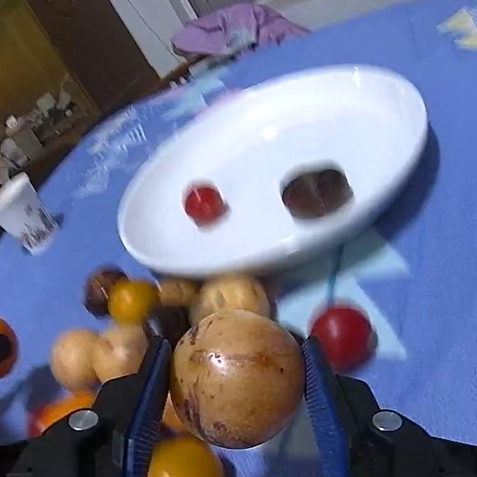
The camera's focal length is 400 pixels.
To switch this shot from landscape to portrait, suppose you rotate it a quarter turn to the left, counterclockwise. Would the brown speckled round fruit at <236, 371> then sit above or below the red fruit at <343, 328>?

below

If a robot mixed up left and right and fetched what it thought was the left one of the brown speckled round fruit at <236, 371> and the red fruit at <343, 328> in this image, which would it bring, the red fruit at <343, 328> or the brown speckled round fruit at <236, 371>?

the red fruit

